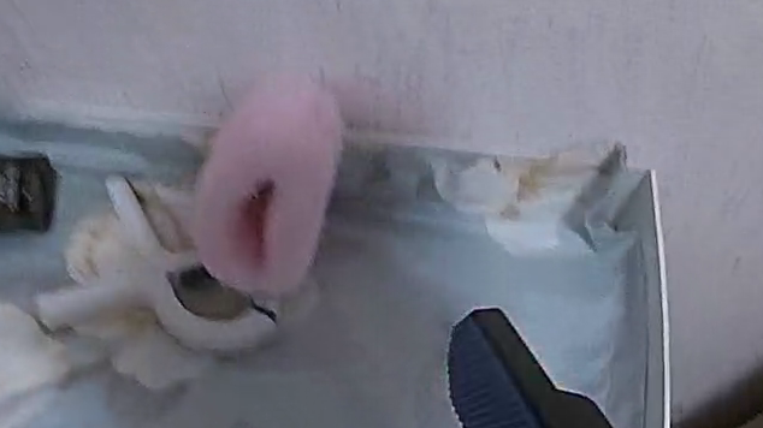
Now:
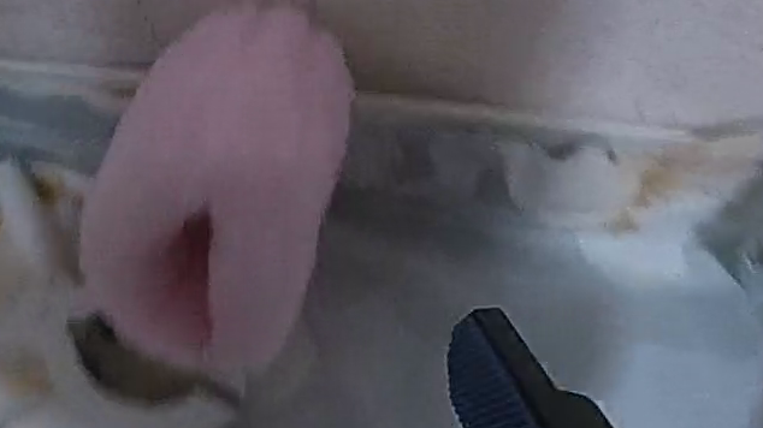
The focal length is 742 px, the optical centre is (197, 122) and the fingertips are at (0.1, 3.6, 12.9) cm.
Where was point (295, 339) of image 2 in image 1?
[306, 284]
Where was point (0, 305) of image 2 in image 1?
[113, 273]
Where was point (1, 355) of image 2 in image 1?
[113, 305]
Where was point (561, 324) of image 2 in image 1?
[475, 277]
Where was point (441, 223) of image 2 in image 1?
[395, 210]
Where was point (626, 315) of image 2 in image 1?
[519, 272]
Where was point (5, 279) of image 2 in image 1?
[117, 255]
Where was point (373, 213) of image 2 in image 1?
[359, 215]
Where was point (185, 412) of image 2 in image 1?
[243, 328]
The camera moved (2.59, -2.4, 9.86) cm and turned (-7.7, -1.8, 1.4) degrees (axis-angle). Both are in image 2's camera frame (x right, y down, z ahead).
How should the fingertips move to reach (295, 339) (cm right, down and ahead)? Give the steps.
Match in image 1: (306, 284)
Lens distortion: small
Corrected for the turn = (306, 284) rotated by (7.7, 1.8, -1.4) degrees = (330, 180)
Shift in y = 180 - 339 = -159 px
Pixels from centre = 180 - 122 = 58 px
Depth = (focal length · move down - pixels from centre · move ahead) / shift = (742 · (-2.4) - 58 · 9.86) / (-159) = (-1780.8 - 571.88) / (-159) = -2352.68 / (-159) = 14.8 cm
Right of the camera ≈ 2.0 cm
Down from the camera ≈ 4.5 cm
From the fingertips = (right, down, depth) - fingertips = (2.0, 4.5, 14.8) - (0.1, 3.6, 12.9) = (1.9, 0.9, 1.9) cm
Between the fingers? no
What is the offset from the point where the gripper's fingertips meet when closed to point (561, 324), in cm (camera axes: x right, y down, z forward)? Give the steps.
Match in image 1: (475, 277)
Lens distortion: noticeable, but triangulation still works here
Corrected for the turn = (475, 277) rotated by (7.7, 1.8, -1.4) degrees = (499, 169)
Shift in y = 169 - 324 = -155 px
Pixels from centre = 169 - 122 = 47 px
Depth = (focal length · move down - pixels from centre · move ahead) / shift = (742 · (-2.4) - 47 · 9.86) / (-155) = (-1780.8 - 463.42) / (-155) = -2244.22 / (-155) = 14.5 cm
Right of the camera ≈ 8.0 cm
Down from the camera ≈ 4.4 cm
From the fingertips = (right, down, depth) - fingertips = (8.0, 4.4, 14.5) - (0.1, 3.6, 12.9) = (7.9, 0.8, 1.6) cm
Between the fingers? no
